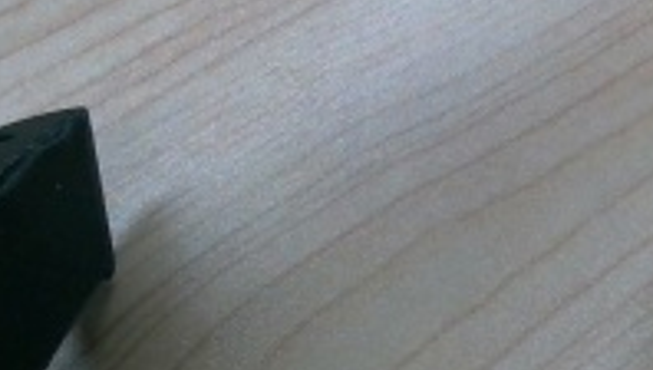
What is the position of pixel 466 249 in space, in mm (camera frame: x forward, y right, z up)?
(95, 19, -9)

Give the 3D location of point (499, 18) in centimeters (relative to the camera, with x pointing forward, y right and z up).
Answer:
(10.6, 2.7, 2.5)

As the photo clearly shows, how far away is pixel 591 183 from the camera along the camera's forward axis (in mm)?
96

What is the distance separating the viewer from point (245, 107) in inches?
4.12

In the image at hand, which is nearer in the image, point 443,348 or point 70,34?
point 443,348

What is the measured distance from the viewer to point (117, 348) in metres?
0.09

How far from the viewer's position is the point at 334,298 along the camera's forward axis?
0.09 meters

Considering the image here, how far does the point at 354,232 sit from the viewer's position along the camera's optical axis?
0.317ft

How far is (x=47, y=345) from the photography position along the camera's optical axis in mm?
77

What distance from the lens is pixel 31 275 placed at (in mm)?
74

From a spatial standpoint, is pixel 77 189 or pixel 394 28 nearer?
pixel 77 189

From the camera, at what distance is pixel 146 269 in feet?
0.32

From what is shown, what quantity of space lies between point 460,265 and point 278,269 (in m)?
0.02

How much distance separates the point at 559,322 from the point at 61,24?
0.09 m

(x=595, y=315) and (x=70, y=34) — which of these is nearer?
(x=595, y=315)

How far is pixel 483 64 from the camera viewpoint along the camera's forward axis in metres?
0.10

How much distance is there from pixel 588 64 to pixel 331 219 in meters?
0.04

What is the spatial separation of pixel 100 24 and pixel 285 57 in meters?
0.03

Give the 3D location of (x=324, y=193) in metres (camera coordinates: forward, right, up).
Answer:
(0.099, 0.000, -0.001)

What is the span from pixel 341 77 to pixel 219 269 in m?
0.03

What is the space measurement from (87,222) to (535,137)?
0.195 feet
